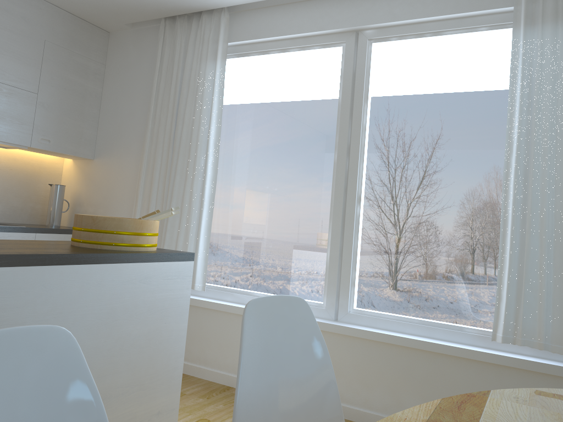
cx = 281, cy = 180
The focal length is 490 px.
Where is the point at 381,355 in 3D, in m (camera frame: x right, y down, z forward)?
(0.59, 1.03, 2.87)

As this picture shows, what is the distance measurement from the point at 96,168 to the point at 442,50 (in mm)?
2946

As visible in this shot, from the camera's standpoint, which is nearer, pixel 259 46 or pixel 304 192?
pixel 304 192

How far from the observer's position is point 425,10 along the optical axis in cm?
301

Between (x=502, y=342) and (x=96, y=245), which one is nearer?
(x=96, y=245)

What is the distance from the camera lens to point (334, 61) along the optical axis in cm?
336

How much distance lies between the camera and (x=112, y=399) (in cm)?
191

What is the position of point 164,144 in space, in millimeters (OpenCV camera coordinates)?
(-906, -280, 3774)

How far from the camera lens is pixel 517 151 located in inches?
102

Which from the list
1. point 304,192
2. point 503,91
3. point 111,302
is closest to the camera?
point 111,302

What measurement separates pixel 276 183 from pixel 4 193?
2.27 metres

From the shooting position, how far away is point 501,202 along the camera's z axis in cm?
264

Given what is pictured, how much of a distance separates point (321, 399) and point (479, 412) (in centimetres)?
51

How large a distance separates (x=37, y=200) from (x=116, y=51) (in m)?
1.47

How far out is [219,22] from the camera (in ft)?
12.2

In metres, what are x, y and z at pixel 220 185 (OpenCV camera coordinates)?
(-0.46, 0.04, 3.68)

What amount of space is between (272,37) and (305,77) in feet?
1.28

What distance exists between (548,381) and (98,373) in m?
2.15

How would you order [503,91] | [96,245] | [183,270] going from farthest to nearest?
[503,91], [183,270], [96,245]

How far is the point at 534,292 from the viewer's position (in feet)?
8.02

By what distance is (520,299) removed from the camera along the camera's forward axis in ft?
8.22

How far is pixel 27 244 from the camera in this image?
6.40 feet

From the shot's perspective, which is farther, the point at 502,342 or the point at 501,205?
the point at 501,205
